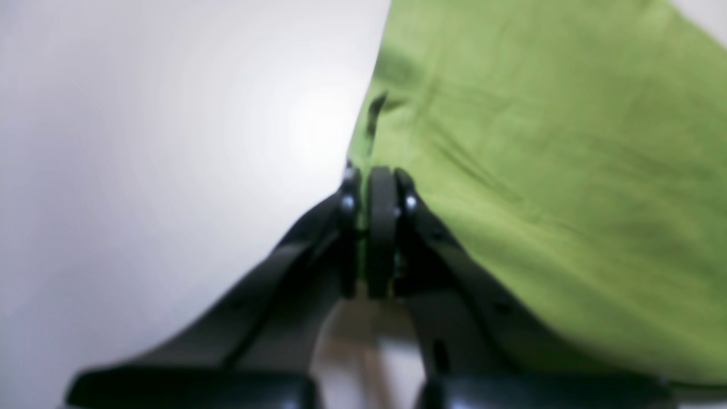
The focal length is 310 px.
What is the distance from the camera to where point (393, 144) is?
0.152 metres

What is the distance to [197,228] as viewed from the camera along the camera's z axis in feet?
0.477

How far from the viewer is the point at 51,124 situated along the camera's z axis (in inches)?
5.78

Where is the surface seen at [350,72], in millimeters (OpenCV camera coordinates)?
(-11, -78, 178)

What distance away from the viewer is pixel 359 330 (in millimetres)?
142

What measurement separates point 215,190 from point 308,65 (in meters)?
0.087

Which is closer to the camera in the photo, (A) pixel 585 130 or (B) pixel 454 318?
(B) pixel 454 318

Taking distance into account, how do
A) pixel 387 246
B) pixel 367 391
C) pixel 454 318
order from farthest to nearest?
pixel 367 391
pixel 387 246
pixel 454 318

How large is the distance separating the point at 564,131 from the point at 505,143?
1.37 inches

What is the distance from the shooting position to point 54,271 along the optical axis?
0.132 m

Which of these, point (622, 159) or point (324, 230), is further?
point (622, 159)

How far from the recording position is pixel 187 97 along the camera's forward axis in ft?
0.525

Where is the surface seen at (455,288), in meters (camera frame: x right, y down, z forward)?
(0.020, 0.018, 0.070)

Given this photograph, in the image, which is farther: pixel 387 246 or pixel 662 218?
pixel 662 218

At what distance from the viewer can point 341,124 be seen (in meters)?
0.169

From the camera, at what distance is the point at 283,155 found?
6.29 inches

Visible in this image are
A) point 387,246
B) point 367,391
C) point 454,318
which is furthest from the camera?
point 367,391

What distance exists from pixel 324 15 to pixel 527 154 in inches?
5.60

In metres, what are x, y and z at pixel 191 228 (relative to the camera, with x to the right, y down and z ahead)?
(-0.084, 0.010, 0.145)

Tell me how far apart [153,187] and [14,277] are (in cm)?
6.6

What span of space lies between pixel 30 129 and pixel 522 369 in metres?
0.220

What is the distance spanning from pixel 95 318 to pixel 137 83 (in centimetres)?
11.5

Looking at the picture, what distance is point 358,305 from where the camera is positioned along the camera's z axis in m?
0.144
